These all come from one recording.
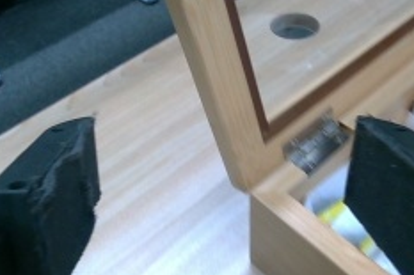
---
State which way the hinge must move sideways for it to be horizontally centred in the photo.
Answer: Left
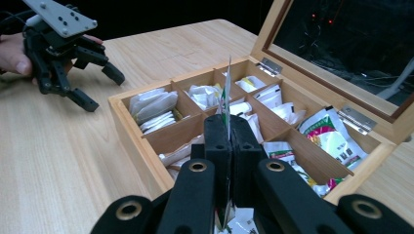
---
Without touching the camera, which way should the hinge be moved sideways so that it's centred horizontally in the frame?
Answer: Left
